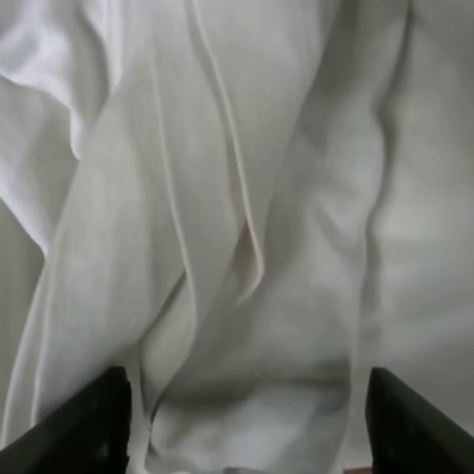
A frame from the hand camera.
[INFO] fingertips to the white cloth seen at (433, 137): 8.2 centimeters
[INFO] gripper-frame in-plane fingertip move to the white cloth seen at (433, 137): right: 5.1 centimeters, up: 4.6 centimeters
